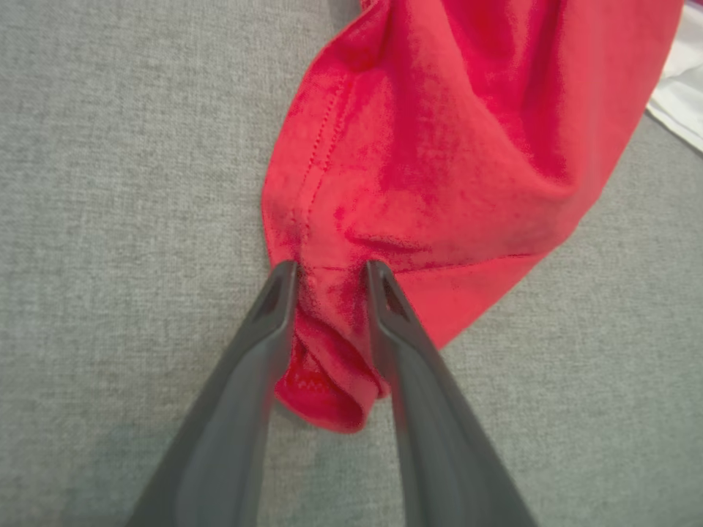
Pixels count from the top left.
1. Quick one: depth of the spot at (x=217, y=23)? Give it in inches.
It's roughly 5 in from the lens.
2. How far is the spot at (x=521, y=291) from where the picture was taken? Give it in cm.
Looks like 14 cm.
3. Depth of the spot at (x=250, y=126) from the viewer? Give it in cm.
Estimated at 11 cm.
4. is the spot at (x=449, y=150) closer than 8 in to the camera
yep
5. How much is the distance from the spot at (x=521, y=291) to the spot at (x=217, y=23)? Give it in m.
Around 0.15 m.
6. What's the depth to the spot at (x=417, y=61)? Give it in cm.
The depth is 11 cm.
